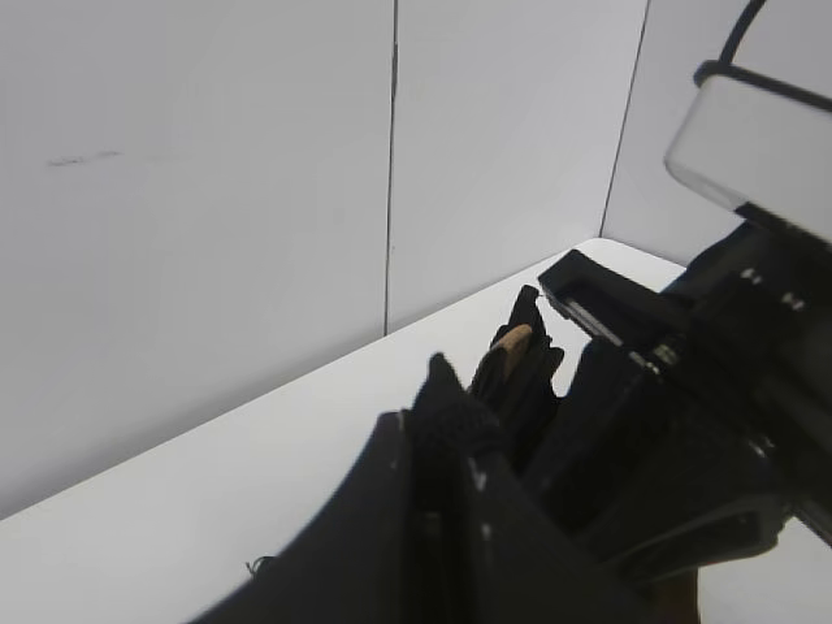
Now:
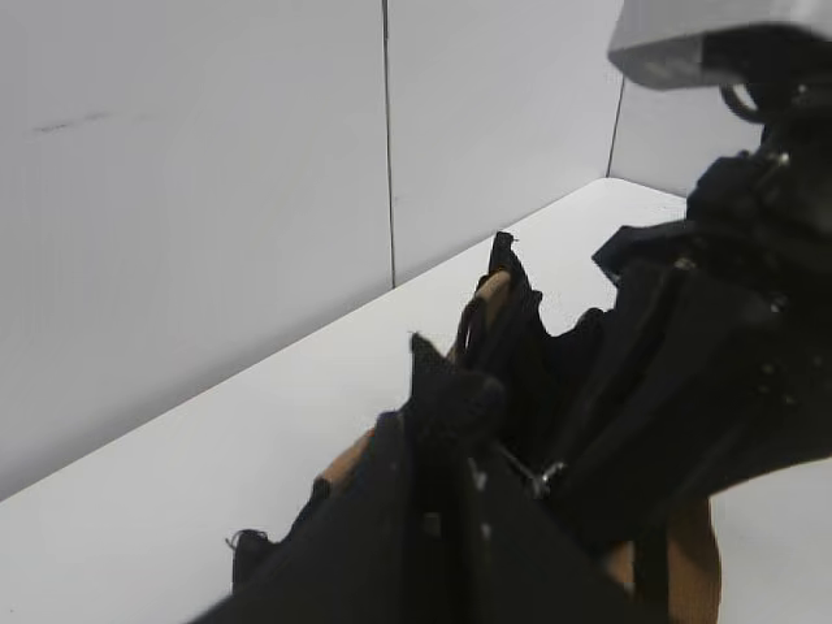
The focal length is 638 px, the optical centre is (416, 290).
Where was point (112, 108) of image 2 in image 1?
[129, 146]
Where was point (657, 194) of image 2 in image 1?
[647, 258]
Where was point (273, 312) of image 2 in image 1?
[267, 353]
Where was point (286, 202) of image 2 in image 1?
[288, 244]
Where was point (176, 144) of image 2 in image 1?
[187, 184]
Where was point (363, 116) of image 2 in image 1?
[368, 166]
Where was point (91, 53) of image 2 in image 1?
[114, 93]
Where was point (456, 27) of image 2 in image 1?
[462, 88]
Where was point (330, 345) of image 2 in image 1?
[322, 388]
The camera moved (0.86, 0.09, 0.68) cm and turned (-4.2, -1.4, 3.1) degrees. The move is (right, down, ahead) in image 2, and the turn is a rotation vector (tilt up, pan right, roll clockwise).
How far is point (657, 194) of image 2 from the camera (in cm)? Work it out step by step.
Match in image 1: (647, 258)
Lens distortion: small
With the camera's turn undone = (647, 258) rotated by (4.2, 1.4, -3.1) degrees = (663, 197)
Disparity in x = 663 − 657 = 6 px, too small to triangulate
Depth ≈ 77.7 cm
